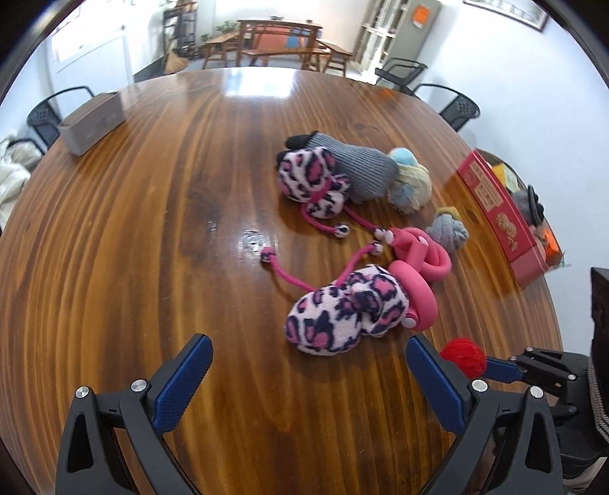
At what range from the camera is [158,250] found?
168mm

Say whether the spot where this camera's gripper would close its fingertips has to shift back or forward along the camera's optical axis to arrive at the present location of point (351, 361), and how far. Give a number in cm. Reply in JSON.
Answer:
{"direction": "forward", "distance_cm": 3.1}

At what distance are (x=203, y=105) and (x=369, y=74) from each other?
361.6 cm

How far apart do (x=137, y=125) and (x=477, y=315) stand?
53.4 centimetres

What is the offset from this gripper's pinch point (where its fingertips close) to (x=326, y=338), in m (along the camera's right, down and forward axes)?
(0.011, 0.007, 0.001)

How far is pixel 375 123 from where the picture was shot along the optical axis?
345 mm

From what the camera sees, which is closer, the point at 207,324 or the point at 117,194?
the point at 207,324

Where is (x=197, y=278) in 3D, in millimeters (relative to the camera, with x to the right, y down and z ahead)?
(-85, 8, 166)

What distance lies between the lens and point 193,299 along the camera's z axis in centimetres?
15.8

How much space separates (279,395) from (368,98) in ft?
1.855

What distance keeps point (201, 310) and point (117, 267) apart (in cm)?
9.1

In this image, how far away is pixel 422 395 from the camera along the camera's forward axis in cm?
15.7

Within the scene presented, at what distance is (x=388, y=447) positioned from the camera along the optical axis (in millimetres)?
133

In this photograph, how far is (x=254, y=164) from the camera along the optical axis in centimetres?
23.4

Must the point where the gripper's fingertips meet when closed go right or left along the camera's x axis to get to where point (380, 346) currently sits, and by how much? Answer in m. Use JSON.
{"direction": "right", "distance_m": 0.058}

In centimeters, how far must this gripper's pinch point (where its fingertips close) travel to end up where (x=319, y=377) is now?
4.9

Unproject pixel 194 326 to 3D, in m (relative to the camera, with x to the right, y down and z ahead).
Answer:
(-0.081, 0.042, 0.150)

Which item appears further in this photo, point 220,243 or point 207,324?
point 220,243

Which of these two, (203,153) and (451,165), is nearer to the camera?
(203,153)

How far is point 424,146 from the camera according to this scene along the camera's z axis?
0.352m

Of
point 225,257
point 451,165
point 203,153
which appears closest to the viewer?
point 225,257

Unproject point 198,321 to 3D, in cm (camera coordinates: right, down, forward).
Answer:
(-7.9, 3.9, 15.2)

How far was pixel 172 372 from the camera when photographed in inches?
2.93

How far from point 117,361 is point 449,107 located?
2.300 metres

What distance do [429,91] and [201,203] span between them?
303.3 cm

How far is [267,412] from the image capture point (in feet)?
0.440

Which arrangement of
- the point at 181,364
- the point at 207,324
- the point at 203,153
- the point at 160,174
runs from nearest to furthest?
the point at 181,364, the point at 207,324, the point at 160,174, the point at 203,153
